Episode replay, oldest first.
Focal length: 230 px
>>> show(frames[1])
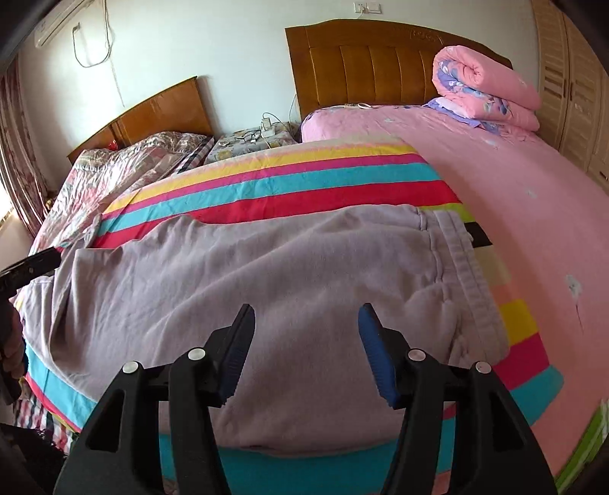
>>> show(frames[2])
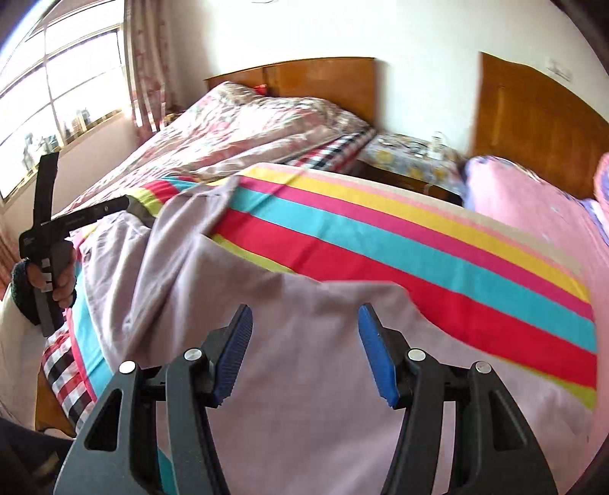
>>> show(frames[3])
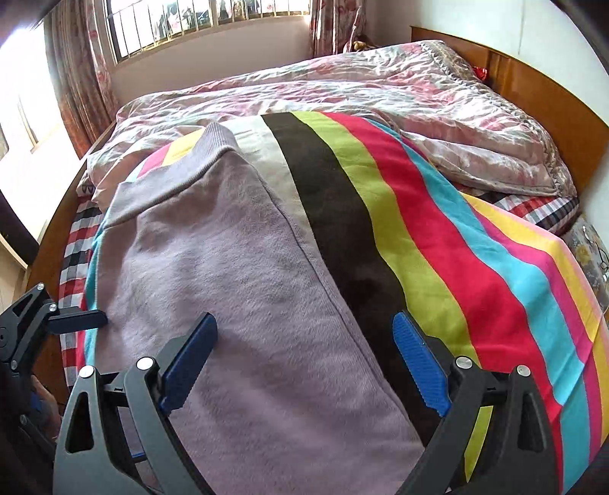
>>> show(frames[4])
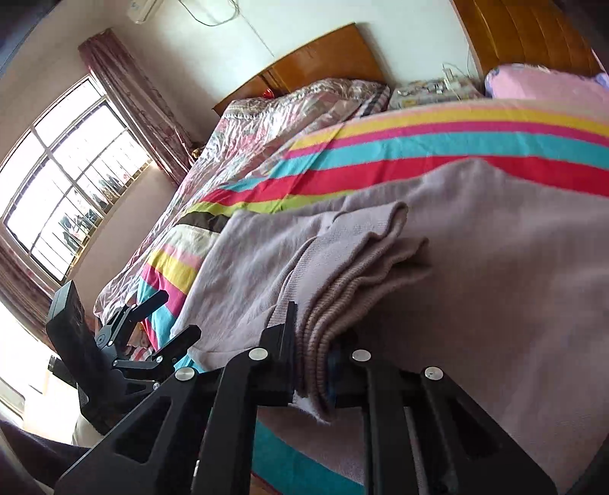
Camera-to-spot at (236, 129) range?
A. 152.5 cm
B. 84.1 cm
A

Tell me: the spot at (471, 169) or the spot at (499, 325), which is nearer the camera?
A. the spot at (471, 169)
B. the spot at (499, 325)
B

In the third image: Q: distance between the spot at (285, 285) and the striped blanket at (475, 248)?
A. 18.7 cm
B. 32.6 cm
A

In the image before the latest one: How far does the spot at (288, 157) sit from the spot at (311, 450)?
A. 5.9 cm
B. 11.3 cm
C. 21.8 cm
C

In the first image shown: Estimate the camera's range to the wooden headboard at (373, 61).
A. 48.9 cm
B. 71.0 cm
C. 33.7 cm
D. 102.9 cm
D

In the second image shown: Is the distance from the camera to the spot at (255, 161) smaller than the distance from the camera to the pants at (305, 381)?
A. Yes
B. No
B

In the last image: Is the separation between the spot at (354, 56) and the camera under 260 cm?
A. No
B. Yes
B

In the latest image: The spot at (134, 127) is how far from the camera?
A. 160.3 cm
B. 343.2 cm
A

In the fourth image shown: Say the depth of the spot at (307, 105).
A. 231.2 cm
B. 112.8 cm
B

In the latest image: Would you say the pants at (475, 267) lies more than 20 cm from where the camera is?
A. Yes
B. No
B

